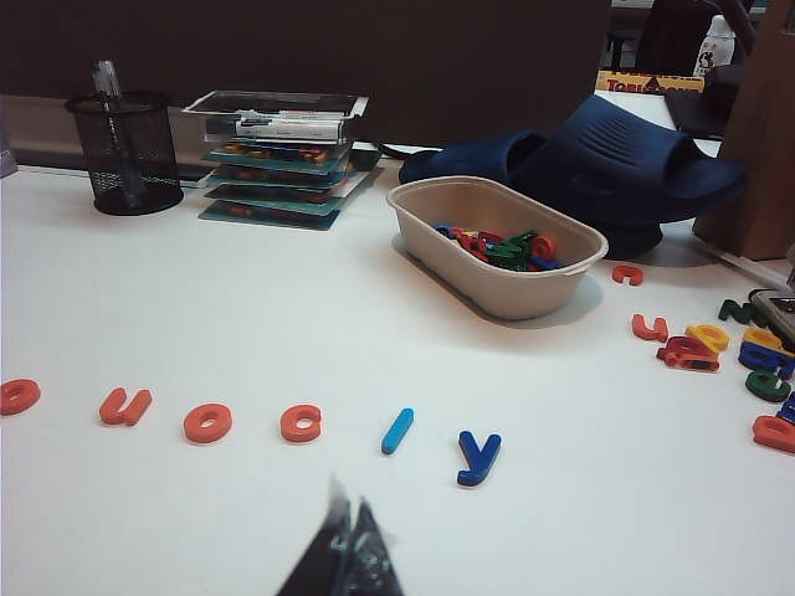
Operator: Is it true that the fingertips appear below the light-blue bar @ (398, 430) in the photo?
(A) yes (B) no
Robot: (A)
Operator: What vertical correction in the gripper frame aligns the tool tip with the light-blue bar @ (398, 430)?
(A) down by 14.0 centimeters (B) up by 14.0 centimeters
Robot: (A)
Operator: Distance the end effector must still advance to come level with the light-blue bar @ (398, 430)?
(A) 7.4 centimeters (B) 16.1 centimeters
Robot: (B)
